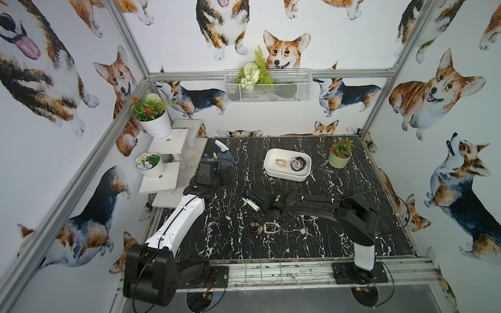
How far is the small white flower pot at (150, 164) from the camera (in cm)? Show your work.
Edges: (150, 151), (150, 177)
Actual size ≈ 10.9 cm
Apparent size = 177 - 151 = 26 px
Focal length ≈ 190 px
Distance = focal length · actual size / apparent size = 190 · 10.9 / 26 = 79.7 cm
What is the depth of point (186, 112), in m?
1.13
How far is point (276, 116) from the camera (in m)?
1.15
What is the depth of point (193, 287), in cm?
72.8
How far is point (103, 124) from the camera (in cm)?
70.5
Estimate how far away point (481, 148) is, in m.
0.61
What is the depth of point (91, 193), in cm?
63.6
